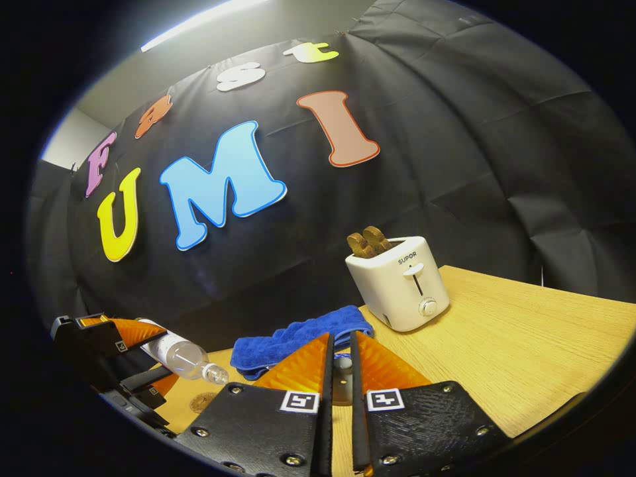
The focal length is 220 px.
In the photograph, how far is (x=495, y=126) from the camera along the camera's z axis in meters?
0.364

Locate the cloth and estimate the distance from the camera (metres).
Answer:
(302, 335), 0.385 metres

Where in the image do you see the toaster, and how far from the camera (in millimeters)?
(401, 285), 290 millimeters

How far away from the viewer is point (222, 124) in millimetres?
530

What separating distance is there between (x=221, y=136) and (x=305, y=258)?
1.583ft

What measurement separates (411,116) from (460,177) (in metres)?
0.271

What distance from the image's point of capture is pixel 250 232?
0.505 metres

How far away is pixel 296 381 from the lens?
0.079 m

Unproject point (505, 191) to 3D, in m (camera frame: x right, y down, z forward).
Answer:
(0.534, -0.162, 0.420)

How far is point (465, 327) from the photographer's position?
228 millimetres

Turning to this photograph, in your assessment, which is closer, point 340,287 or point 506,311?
point 506,311

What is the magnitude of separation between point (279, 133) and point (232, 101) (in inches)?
10.99

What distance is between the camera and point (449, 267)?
1.652 ft

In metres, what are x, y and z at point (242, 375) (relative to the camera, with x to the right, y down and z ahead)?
(-0.169, 0.324, 0.338)

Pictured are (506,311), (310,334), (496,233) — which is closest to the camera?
(506,311)

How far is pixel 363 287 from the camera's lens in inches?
16.26

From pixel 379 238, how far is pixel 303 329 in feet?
0.863

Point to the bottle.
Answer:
(182, 356)

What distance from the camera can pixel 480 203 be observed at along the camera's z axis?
1.562 feet

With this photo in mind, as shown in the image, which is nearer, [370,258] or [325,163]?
[370,258]
